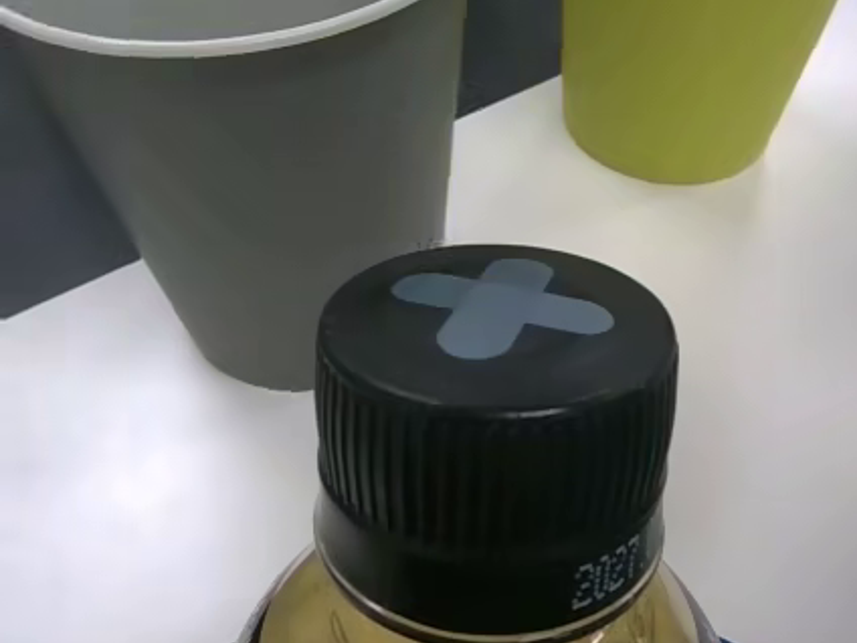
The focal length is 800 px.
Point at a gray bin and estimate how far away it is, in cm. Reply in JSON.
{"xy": [243, 89], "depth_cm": 27.3}
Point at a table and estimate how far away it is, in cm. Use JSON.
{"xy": [849, 334], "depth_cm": 48.9}
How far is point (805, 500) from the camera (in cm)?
42.1
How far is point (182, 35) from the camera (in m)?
0.427
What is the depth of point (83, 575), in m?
0.389
